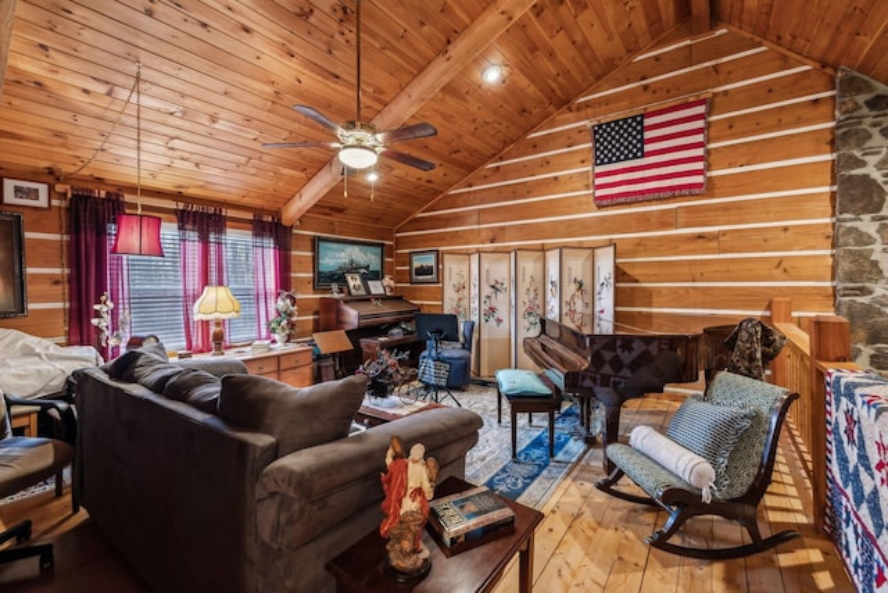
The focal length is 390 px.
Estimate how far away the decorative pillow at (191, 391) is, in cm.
173.5
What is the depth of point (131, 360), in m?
2.170
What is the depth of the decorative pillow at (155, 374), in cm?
202.3
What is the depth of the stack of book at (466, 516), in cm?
135.7
